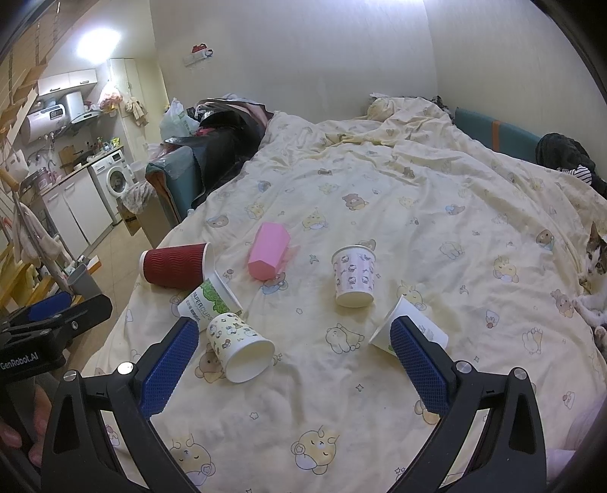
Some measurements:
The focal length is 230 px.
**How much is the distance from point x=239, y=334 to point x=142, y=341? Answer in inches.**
approx. 7.2 in

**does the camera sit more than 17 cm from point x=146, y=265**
yes

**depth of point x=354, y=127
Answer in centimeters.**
approx. 112.8 cm

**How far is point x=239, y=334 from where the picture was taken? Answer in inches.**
approx. 9.9 in

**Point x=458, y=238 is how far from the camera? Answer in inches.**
approx. 14.7 in

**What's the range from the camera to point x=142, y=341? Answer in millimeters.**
approx. 288 mm

